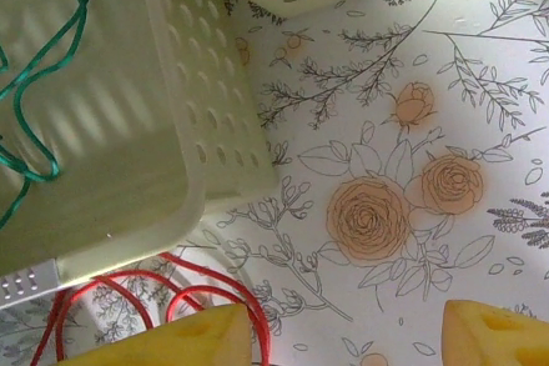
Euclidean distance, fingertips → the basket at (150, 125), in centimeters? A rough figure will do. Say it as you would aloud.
twenty centimetres

